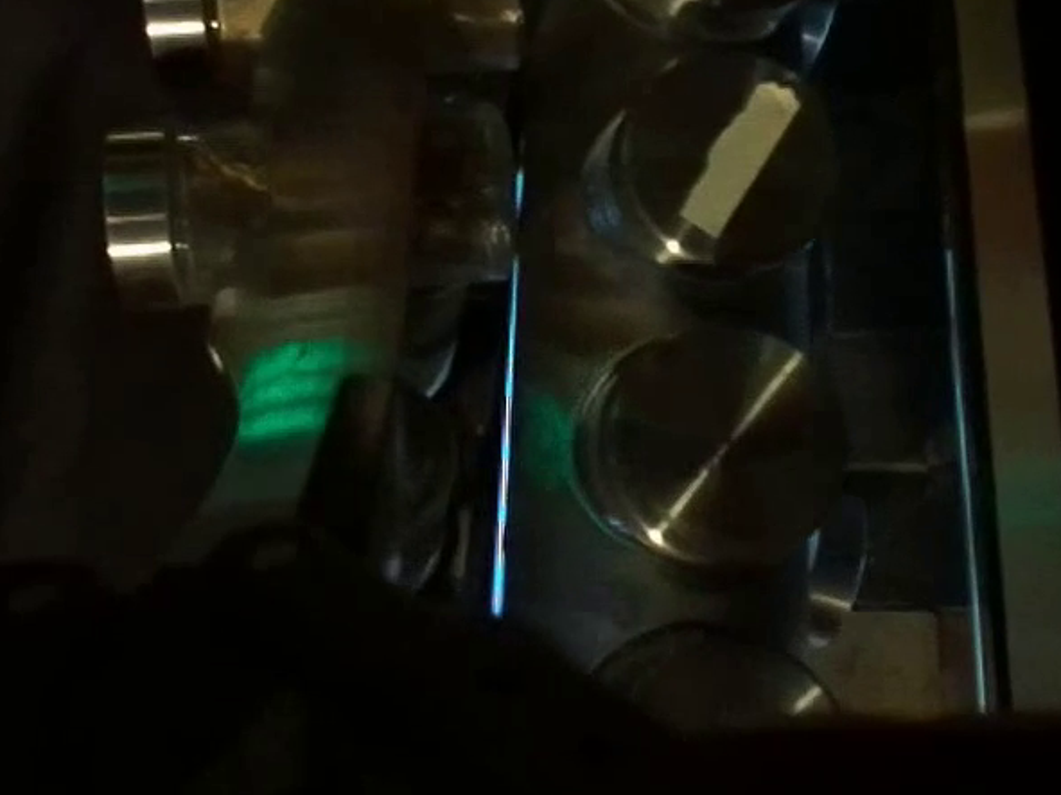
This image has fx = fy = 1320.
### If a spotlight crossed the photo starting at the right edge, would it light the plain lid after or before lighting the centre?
Before.

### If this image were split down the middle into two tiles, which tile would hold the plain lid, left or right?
Right.

